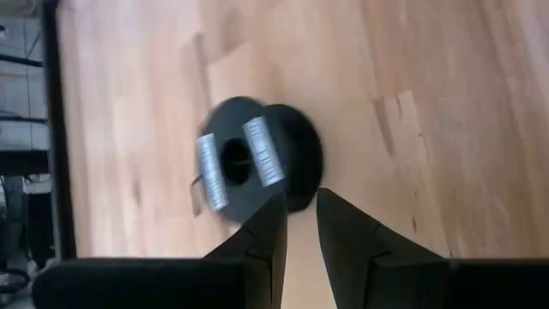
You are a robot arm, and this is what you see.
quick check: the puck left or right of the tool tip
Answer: left
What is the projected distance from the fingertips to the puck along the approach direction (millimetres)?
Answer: 32
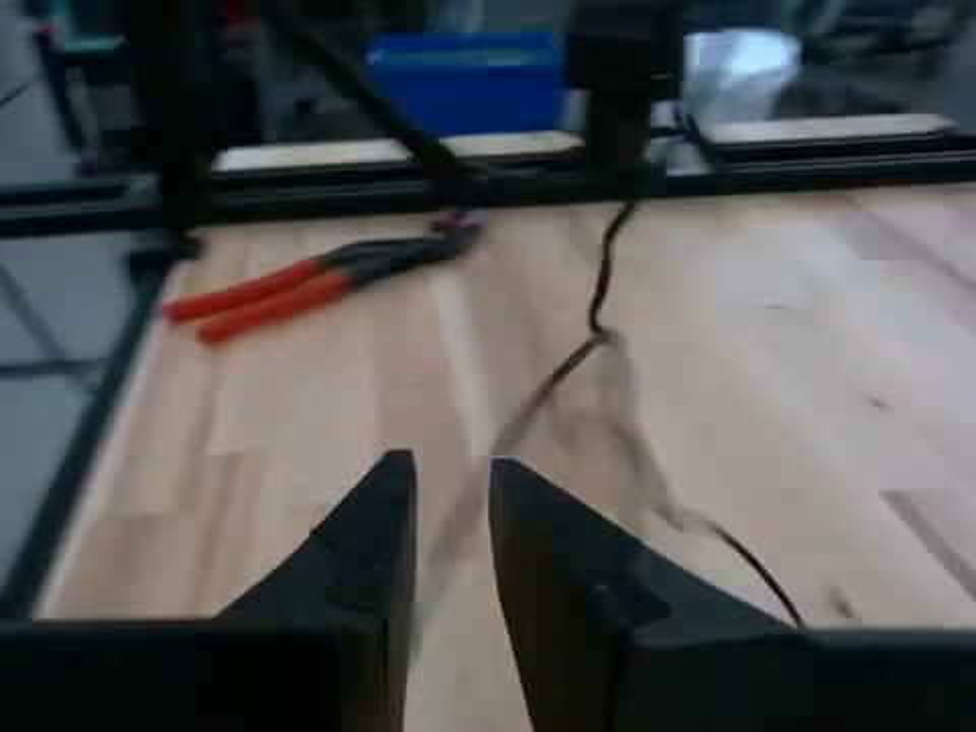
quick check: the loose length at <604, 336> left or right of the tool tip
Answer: right
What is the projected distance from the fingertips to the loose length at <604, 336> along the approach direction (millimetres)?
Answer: 282
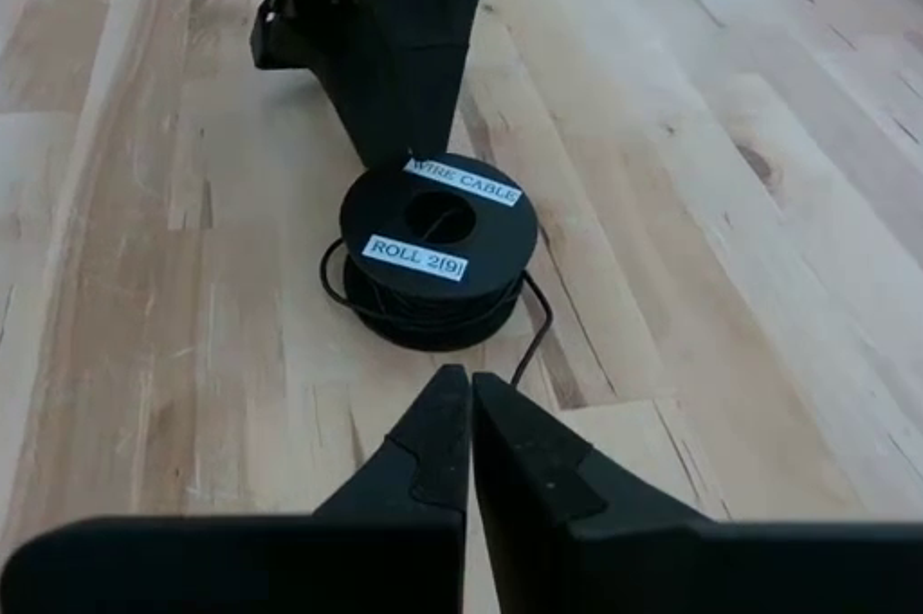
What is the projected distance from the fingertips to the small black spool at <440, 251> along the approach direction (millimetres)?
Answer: 88
